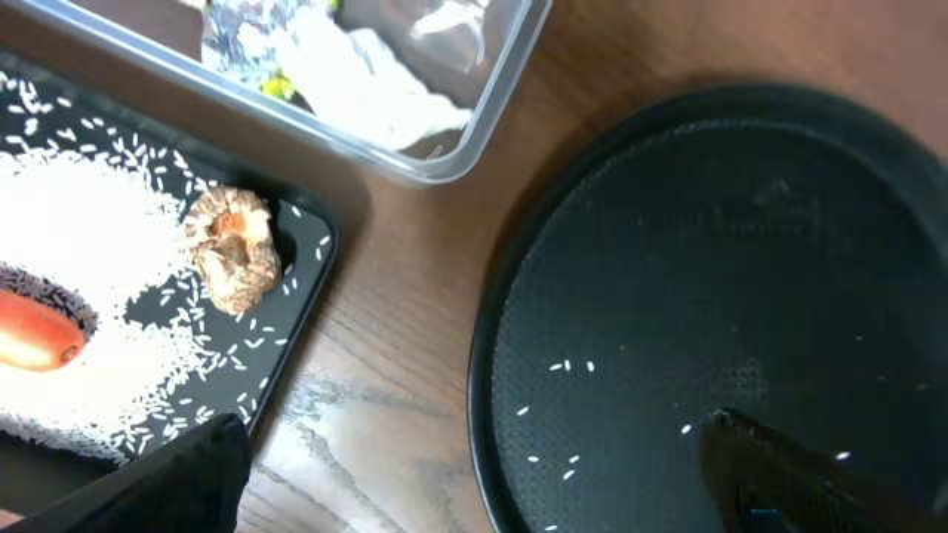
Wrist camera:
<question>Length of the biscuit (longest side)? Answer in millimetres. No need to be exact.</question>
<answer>I make the biscuit about 67 mm.</answer>
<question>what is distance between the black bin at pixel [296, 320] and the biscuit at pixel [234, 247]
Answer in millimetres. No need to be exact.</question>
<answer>The distance is about 49 mm.</answer>
